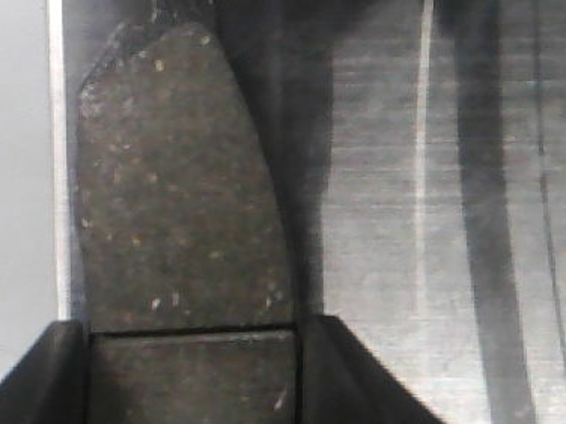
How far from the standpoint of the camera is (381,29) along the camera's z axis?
12.7 centimetres

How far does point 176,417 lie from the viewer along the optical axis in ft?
0.40

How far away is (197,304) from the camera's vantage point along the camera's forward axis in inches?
4.81

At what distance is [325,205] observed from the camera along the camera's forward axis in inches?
5.17

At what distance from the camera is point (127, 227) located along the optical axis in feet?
0.39

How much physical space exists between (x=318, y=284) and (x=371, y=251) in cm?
1.1

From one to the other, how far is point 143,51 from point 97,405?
2.32 inches

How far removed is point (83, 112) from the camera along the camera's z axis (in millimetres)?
120

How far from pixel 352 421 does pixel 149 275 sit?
42mm

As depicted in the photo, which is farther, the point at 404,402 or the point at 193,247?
the point at 193,247

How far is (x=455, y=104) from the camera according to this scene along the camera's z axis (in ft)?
0.43

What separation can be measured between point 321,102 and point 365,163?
13 mm

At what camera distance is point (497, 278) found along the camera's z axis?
13.7 cm

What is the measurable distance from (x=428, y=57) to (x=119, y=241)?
0.06m

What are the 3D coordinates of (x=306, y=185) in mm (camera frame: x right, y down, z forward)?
(4, -5, 130)

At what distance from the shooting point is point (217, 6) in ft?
0.41

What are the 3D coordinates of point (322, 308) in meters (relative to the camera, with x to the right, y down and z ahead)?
(0.007, 0.017, 0.134)

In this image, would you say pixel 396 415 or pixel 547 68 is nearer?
pixel 396 415

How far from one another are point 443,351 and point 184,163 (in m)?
0.06

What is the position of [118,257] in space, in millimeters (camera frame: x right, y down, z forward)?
(-27, 8, 120)

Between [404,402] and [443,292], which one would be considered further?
[443,292]
